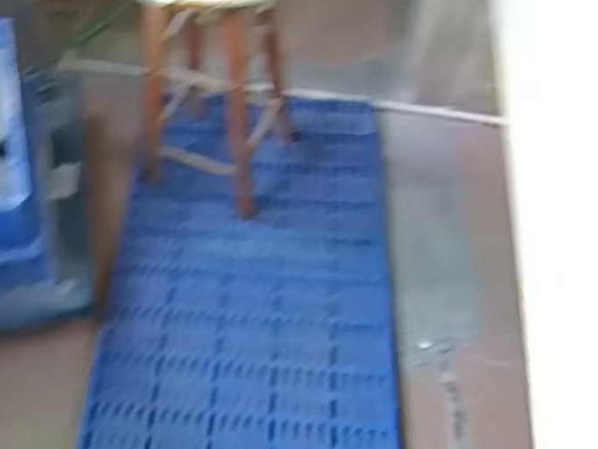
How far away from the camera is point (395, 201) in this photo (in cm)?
180.8

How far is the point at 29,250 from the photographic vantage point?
129.6cm

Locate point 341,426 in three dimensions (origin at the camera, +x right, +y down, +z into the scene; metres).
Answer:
(0.073, 0.383, 1.383)

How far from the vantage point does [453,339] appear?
5.461ft

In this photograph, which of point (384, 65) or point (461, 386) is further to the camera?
point (384, 65)

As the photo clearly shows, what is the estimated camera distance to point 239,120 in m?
1.429

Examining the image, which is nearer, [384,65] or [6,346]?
[6,346]

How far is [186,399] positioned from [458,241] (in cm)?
72.6

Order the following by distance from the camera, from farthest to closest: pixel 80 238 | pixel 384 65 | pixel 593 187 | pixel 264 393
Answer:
pixel 384 65
pixel 80 238
pixel 264 393
pixel 593 187

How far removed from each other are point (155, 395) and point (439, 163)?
2.847 ft

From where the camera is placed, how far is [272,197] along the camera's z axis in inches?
67.53

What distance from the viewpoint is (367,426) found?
1.386 meters

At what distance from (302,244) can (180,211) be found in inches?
11.97

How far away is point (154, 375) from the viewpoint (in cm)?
141.2

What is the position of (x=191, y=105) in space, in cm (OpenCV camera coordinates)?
(-26.9, -29.5, 170.3)

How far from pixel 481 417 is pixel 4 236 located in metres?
0.978

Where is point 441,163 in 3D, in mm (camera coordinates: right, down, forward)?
(330, -149, 1742)

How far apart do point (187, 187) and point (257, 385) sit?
55.0 cm

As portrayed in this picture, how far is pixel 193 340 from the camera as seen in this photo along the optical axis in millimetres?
1469

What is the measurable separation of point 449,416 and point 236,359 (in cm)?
42.3

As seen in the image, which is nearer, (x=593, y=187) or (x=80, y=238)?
(x=593, y=187)

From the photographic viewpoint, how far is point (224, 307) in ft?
5.022

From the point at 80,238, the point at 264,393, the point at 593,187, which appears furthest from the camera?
the point at 80,238
